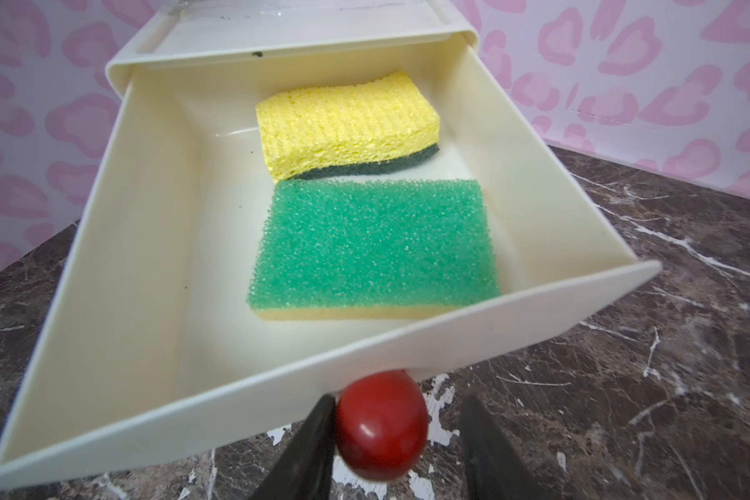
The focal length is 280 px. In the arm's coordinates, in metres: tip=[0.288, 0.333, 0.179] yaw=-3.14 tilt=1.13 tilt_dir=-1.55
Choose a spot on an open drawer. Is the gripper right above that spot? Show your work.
Open drawer: pixel (129, 243)
Spot straight below the gripper: (398, 410)
Error right in the image: about -0.114 m
Error up in the image: about 0.056 m
Image right, in the arm's axes = (cos(yaw), sin(yaw)) = (cos(-3.14), sin(-3.14)) = (-1.000, -0.002)
Image up, in the arm's axes = (-sin(yaw), cos(yaw)) = (0.002, -1.000)
Move = error right * image right + error up * image up = -0.114 * (-1.000, -0.002) + 0.056 * (0.002, -1.000) = (0.114, -0.056) m
New position = tip + move = (0.288, 0.333) + (0.114, -0.056) = (0.402, 0.277) m
Distance to move = sqrt(0.114^2 + (-0.056)^2) = 0.127 m
Lined up (within 0.02 m)? 0.127 >= 0.02, so no
